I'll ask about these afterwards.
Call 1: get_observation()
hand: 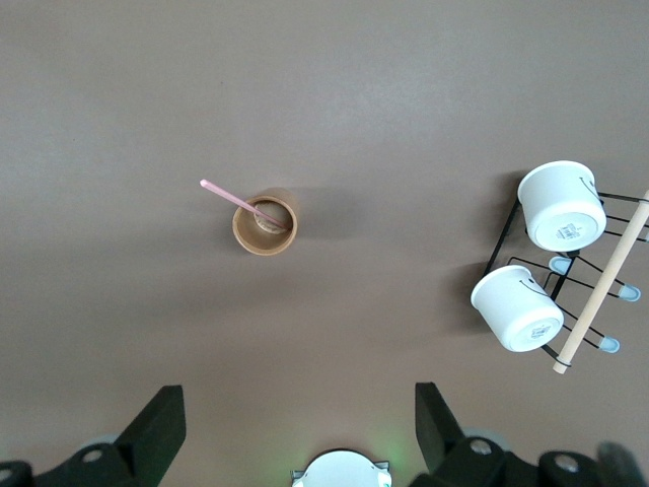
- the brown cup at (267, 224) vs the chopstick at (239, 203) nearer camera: the chopstick
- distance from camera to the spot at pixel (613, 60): 0.577 meters
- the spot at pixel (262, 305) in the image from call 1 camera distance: 0.663 meters
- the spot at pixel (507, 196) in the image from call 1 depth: 0.623 meters
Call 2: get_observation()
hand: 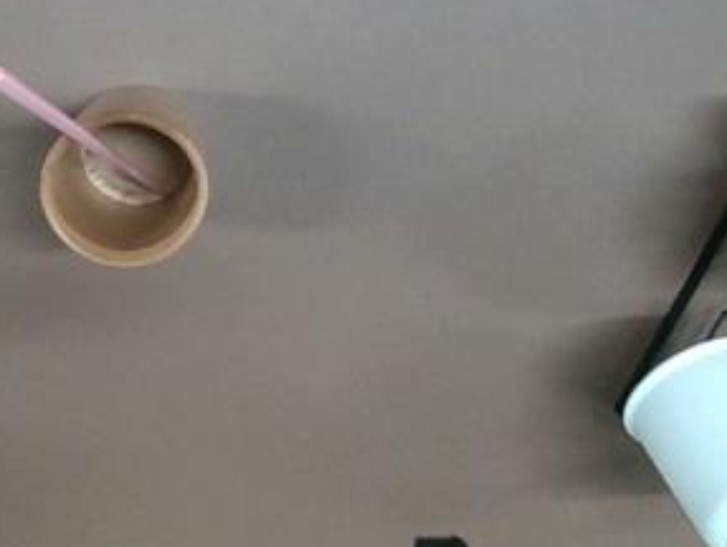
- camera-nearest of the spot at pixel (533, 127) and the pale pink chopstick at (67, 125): the pale pink chopstick at (67, 125)
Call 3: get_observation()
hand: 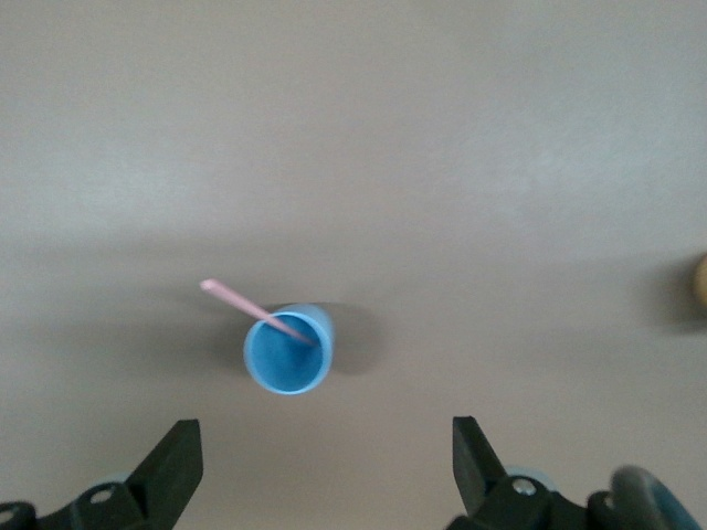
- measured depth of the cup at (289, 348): 0.496 meters
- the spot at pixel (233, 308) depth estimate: 0.500 meters
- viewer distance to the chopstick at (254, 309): 0.381 meters
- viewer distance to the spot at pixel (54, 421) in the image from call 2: 0.633 meters
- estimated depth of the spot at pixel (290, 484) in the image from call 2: 0.675 meters
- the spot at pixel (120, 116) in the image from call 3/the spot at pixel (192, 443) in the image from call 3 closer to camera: the spot at pixel (192, 443) in the image from call 3
